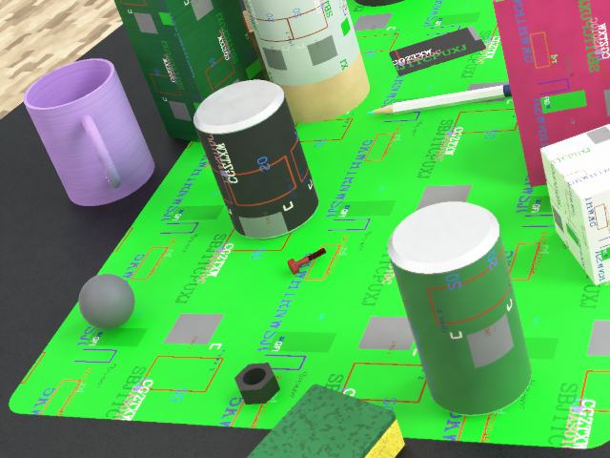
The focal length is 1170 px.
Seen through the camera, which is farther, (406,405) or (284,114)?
(284,114)

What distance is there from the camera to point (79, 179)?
105.0cm

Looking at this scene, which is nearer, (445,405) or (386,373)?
(445,405)

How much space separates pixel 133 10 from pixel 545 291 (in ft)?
1.52

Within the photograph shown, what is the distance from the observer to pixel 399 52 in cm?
113.7

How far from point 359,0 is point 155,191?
34.6cm

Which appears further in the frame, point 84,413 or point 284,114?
point 284,114

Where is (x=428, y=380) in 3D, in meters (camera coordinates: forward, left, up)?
(0.726, -0.077, -0.094)

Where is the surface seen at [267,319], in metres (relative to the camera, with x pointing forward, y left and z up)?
(0.858, 0.028, -0.066)

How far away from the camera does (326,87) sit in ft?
3.46

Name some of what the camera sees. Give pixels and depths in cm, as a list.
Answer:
- ball [107,301]: 87.5 cm
- pencil [445,100]: 102.6 cm

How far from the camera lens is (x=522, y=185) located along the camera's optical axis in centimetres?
90.4

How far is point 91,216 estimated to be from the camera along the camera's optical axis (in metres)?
1.05

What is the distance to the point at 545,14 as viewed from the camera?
812 mm

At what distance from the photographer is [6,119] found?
1271mm

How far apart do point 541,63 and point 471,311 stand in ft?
0.81

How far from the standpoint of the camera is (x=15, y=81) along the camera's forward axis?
3506mm

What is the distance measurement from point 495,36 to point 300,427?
53.3 cm
